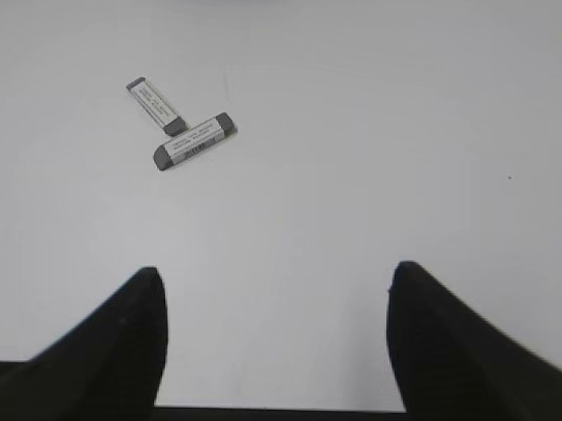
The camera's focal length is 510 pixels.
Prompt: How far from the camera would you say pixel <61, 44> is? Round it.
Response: Approximately 42 centimetres.

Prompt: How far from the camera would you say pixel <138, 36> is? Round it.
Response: Approximately 42 centimetres.

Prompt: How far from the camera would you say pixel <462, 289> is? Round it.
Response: Approximately 34 centimetres.

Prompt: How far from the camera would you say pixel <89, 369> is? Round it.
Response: Approximately 8 centimetres.

